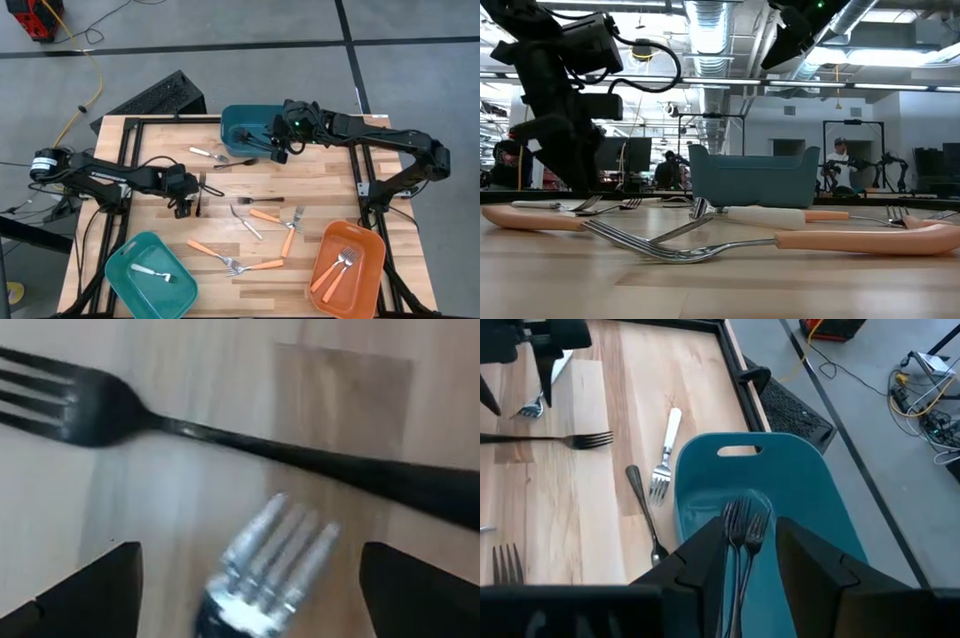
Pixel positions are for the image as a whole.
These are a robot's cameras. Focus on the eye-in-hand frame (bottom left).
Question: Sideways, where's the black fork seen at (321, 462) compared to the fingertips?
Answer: right by 2.1 centimeters

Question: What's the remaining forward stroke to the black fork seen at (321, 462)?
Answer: ~2.8 centimeters

